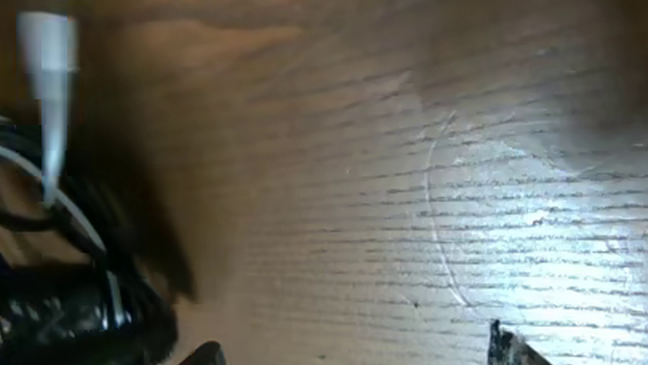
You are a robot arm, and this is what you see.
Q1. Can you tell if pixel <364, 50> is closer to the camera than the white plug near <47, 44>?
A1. yes

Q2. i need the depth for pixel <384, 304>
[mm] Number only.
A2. 162

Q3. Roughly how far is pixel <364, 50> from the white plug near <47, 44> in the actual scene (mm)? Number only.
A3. 125

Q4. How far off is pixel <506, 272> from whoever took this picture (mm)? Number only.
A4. 136

